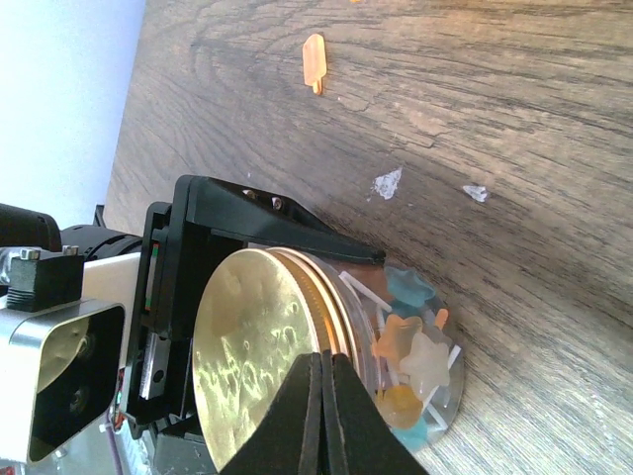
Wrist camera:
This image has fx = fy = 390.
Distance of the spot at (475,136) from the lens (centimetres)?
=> Somewhere near 14cm.
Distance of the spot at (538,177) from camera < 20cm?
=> yes
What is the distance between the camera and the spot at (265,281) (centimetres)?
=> Close to 12cm.
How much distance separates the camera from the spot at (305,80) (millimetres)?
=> The spot at (305,80) sits about 221mm away.
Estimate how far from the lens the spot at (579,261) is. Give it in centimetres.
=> Its depth is about 12cm.
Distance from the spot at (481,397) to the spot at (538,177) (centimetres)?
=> Approximately 8cm.
